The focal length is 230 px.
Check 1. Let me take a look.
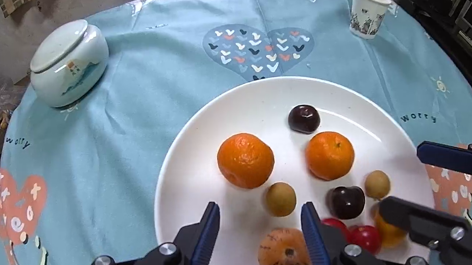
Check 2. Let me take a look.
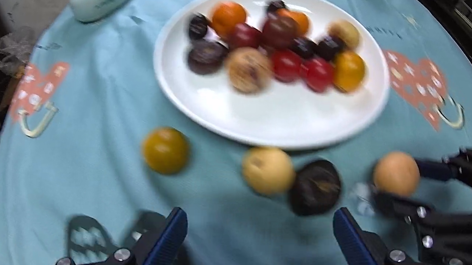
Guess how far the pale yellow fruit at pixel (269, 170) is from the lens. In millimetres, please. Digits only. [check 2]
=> 163
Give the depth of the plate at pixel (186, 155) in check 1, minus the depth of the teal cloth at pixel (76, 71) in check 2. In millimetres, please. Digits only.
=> -39
